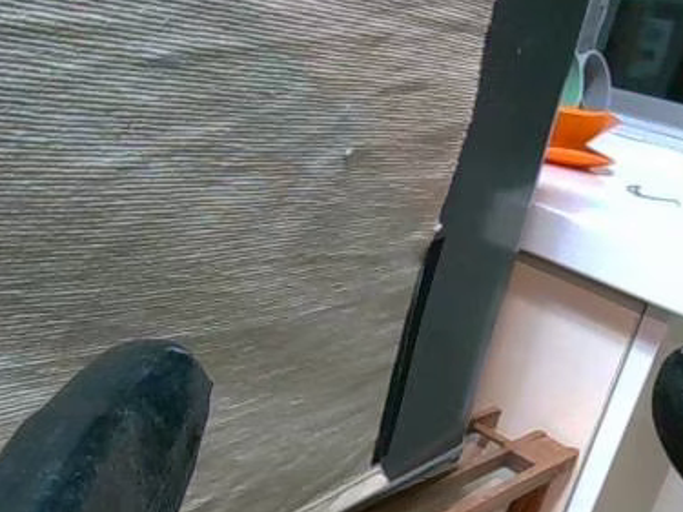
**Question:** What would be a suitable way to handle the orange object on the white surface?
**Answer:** Grasp it gently by its edge.

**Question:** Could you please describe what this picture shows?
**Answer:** A tilted view shows a ribbed, greyish-beige surface with a dark border, beside a white counter holding an orange object, with a wooden structure below and dark gripper fingertips at the edges.

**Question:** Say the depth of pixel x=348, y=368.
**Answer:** 12.4 in

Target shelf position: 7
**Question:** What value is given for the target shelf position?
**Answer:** The target shelf position is 7.

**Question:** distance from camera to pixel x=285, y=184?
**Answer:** 9.8 in

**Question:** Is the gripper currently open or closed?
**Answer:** It is open.

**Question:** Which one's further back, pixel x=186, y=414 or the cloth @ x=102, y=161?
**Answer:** the cloth @ x=102, y=161

